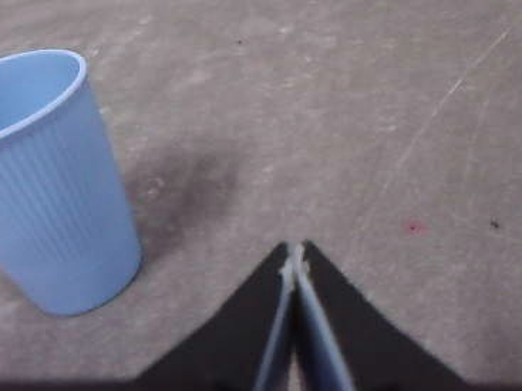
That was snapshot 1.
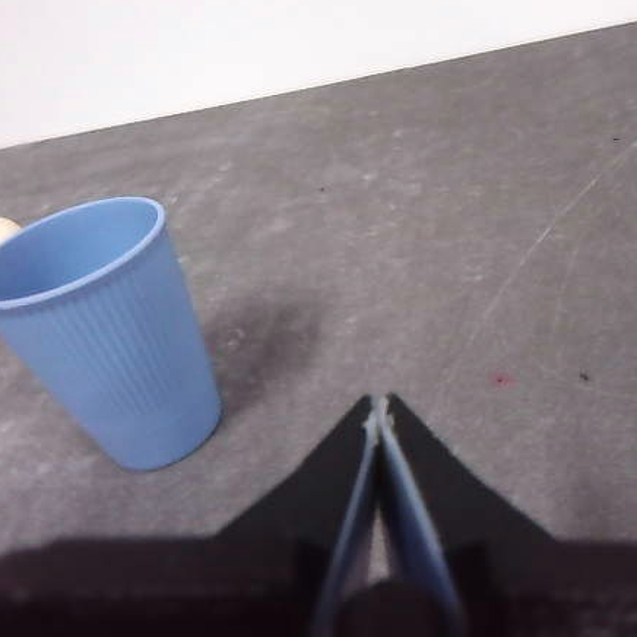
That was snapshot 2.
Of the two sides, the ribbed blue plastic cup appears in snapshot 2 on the left.
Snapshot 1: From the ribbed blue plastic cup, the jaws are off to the right as seen in the photo.
